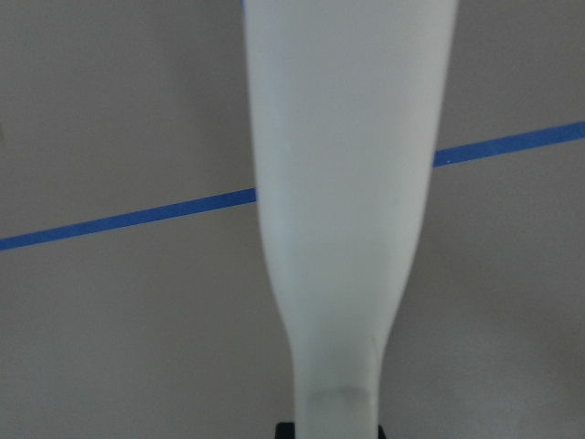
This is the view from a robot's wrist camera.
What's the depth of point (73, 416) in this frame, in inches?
Estimated at 15.4 in.

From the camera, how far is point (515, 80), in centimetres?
Its depth is about 24.8 cm.

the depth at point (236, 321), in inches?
13.0 in from the camera.

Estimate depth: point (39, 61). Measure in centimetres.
The camera is 30.5 cm from point (39, 61).

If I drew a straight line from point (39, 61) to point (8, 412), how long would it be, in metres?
Somewhere around 0.331 m.

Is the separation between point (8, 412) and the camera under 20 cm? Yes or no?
no

